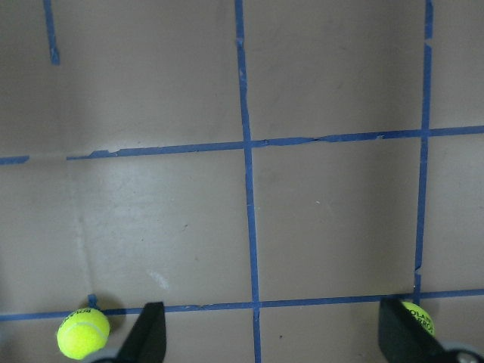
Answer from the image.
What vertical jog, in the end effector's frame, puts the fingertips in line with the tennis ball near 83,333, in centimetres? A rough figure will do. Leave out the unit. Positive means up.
-18
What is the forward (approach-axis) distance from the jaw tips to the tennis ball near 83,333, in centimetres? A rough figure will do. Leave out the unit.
30
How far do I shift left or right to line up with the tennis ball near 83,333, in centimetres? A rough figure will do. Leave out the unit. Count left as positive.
23
